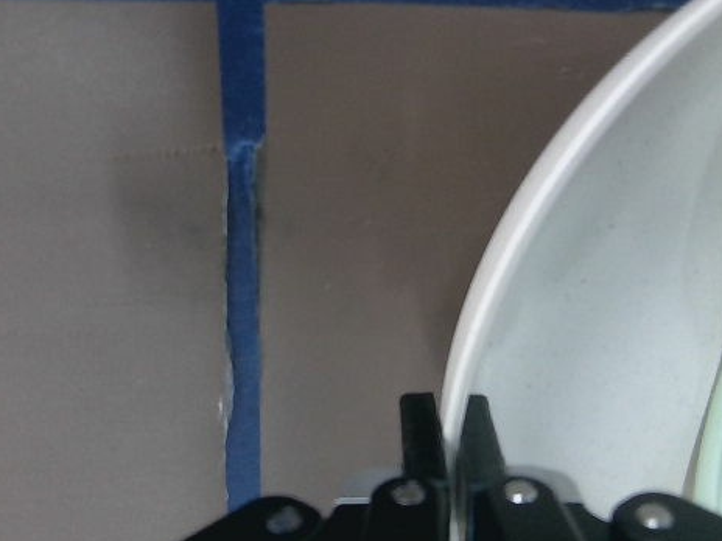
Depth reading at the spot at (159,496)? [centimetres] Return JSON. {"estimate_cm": 21.7}
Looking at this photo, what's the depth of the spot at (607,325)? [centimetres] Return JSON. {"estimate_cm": 17.3}
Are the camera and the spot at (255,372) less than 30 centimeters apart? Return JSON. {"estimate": true}
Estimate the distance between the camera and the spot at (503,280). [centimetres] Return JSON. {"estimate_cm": 14.1}
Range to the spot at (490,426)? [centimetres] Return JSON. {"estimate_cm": 13.5}
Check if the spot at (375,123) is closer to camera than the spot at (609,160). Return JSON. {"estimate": false}
